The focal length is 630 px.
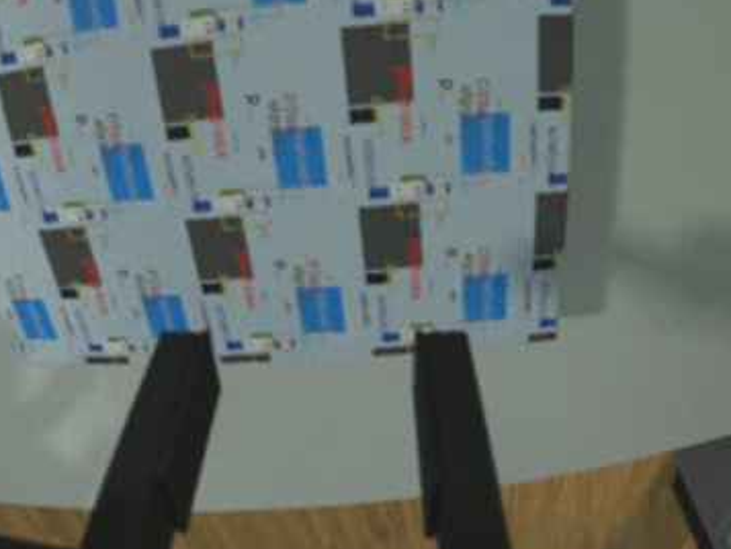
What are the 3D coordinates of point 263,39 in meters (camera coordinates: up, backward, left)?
(0.058, -0.150, 0.026)

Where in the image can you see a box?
(240, 13)

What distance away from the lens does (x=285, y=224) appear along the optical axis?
0.585 feet

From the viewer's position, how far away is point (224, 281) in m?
0.189

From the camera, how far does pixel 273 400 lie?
250mm

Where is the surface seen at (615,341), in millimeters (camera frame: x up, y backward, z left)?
(-28, -236, -98)

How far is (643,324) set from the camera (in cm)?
23.2

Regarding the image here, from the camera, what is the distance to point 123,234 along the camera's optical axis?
7.10 inches

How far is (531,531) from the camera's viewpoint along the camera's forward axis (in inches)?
55.17

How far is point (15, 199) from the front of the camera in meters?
0.174

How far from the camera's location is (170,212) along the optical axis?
0.176m
